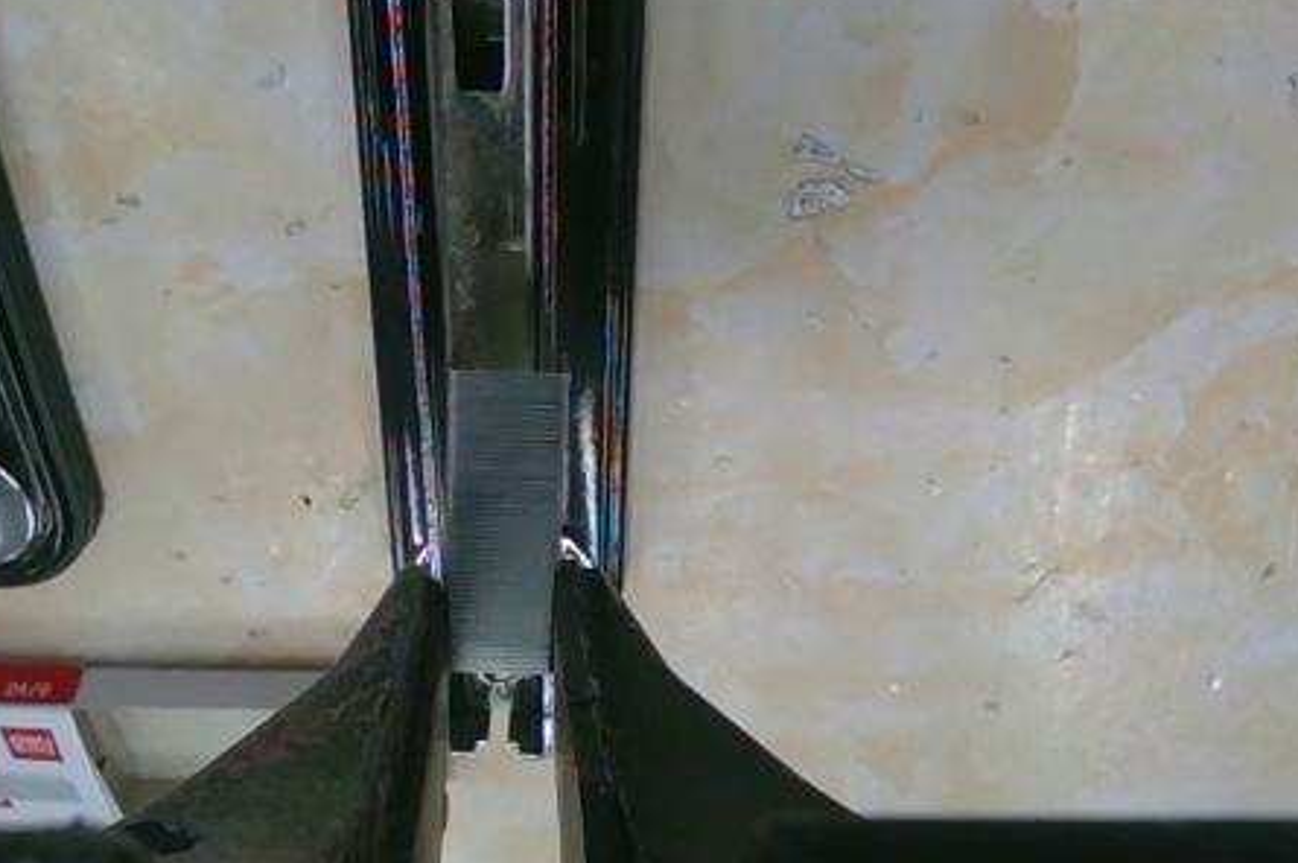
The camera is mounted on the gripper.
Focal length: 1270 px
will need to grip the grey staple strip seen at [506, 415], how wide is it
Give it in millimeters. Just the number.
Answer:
12
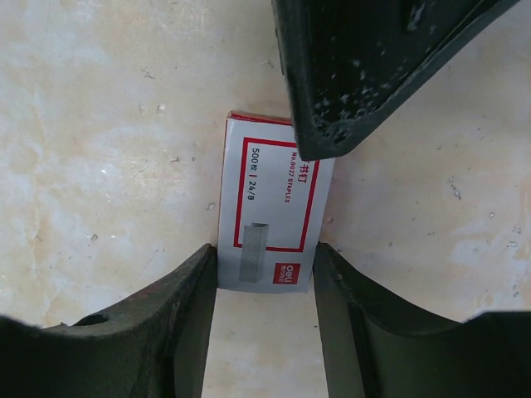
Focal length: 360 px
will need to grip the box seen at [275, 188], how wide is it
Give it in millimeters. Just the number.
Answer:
37
